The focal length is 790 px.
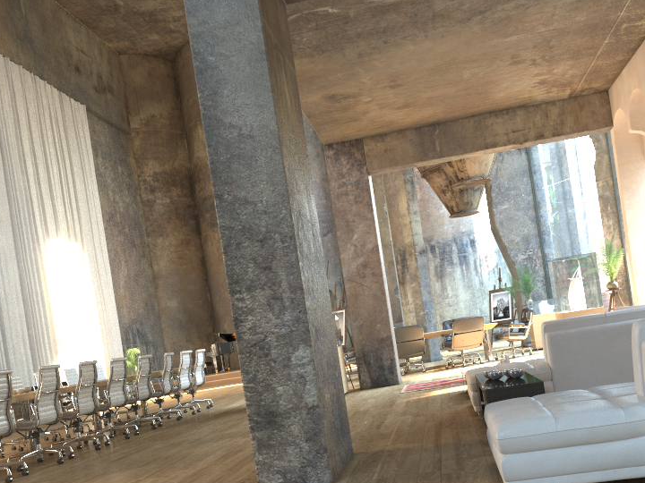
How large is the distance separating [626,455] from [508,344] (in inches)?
725

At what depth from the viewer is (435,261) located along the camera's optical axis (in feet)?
83.5

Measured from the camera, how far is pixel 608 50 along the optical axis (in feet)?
33.3

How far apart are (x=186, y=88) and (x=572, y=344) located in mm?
23438

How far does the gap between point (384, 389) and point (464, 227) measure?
14.9 metres

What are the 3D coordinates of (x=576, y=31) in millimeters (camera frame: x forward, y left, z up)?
(9301, -2846, 2320)

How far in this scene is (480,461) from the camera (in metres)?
4.46

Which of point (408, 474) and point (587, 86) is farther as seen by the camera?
point (587, 86)

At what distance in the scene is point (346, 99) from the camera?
1044 cm

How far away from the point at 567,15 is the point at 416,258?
32.3 ft

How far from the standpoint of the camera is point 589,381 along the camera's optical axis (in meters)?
6.51

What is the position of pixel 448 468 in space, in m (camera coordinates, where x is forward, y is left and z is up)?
(4.41, -0.73, -1.30)

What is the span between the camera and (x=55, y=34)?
23.1 m

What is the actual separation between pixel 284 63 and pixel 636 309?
3.61 m

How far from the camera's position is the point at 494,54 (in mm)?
9615

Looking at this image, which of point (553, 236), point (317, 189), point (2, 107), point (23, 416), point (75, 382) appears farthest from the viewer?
point (553, 236)

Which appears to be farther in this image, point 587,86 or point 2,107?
point 2,107

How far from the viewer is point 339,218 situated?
12415 mm

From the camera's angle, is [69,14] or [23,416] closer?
[23,416]

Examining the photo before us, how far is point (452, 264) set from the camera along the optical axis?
83.3ft

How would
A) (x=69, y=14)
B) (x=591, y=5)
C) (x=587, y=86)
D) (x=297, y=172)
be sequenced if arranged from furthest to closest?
(x=69, y=14), (x=587, y=86), (x=591, y=5), (x=297, y=172)

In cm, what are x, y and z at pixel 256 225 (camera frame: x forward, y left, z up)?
(467, 39, 9)

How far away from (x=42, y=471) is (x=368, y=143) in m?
7.18
